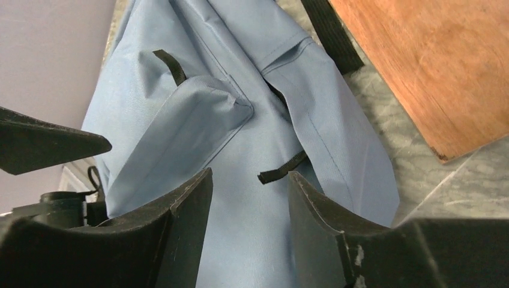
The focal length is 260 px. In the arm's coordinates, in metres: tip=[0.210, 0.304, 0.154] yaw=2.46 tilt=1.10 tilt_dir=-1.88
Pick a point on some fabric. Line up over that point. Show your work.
Fabric: pixel (252, 228)
Where the gripper would land: (331, 174)
Offset right in the image ~ -0.039 m
Offset up in the image ~ -0.044 m
Image right, in the arm's axes = (cos(yaw), sin(yaw)) = (cos(2.46), sin(2.46)) = (-0.777, 0.630)
Image up, in the arm's axes = (-sin(yaw), cos(yaw)) = (-0.630, -0.777)
Move = offset right * image right + offset up * image up = -0.039 * (-0.777, 0.630) + (-0.044) * (-0.630, -0.777) = (0.058, 0.010) m
New position = tip + move = (0.210, 0.304) + (0.058, 0.010) = (0.268, 0.314) m
Distance to move = sqrt(0.058**2 + 0.010**2) = 0.059 m
Lined up to begin with (within 0.02 m)? 0.059 >= 0.02, so no
